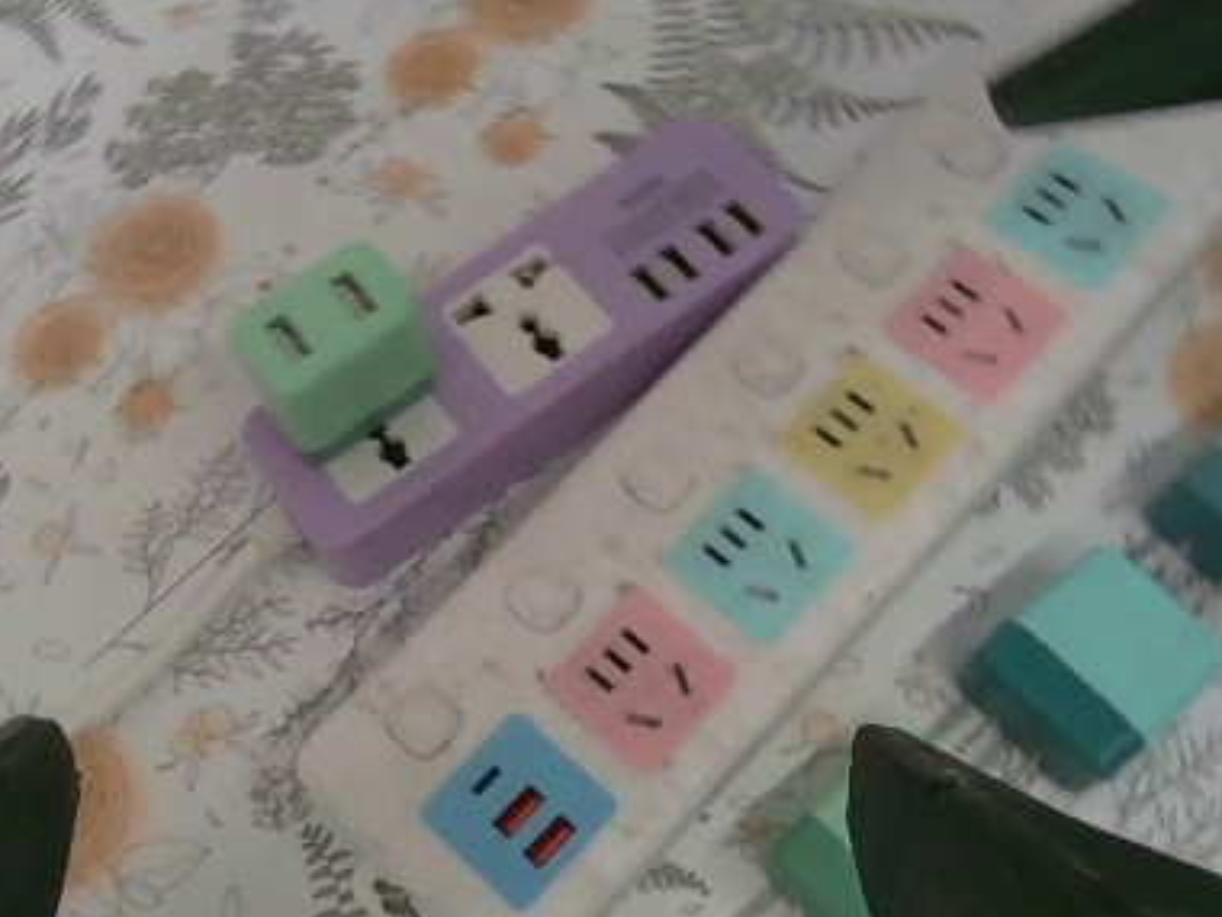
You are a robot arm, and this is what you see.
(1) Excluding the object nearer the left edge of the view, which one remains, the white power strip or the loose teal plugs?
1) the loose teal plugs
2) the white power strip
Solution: 1)
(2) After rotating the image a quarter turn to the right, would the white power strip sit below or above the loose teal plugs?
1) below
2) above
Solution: 2)
